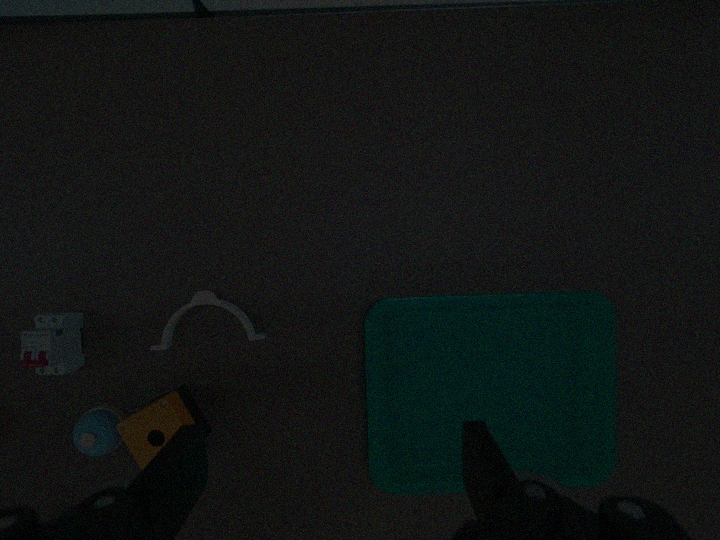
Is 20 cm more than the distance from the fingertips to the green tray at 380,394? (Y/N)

N

